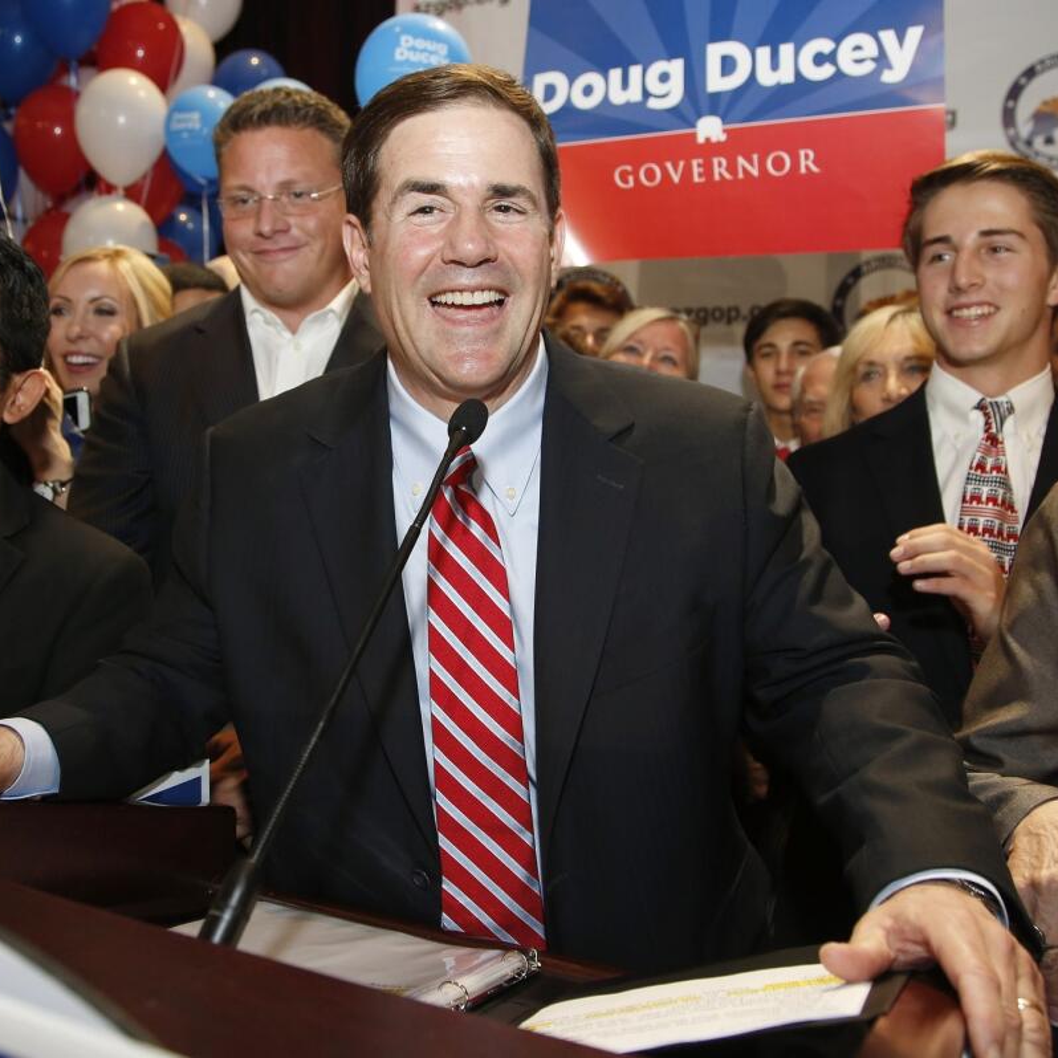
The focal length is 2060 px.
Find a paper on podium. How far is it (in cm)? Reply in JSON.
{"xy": [381, 955], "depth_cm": 138.9}
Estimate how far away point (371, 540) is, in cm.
179.2
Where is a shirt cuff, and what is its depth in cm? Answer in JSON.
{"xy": [947, 877], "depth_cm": 138.6}
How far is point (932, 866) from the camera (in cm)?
138.7
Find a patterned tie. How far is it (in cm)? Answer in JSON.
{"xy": [476, 725], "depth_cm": 169.9}
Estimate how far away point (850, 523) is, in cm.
252.1
